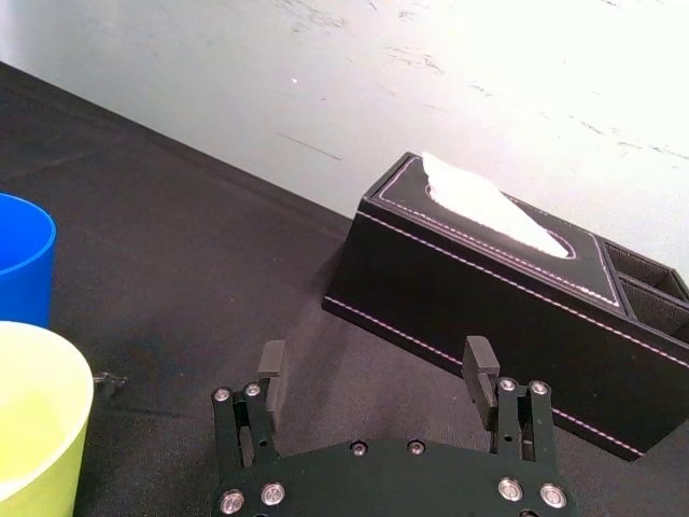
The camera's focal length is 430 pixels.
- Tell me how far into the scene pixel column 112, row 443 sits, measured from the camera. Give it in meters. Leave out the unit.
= 0.19
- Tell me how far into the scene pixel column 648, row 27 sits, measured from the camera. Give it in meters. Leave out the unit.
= 0.49
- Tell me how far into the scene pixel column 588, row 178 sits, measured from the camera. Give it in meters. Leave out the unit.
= 0.58
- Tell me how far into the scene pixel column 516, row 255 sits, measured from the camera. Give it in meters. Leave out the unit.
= 0.26
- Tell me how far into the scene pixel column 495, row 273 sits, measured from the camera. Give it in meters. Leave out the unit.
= 0.26
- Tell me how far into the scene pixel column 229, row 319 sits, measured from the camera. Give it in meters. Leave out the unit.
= 0.28
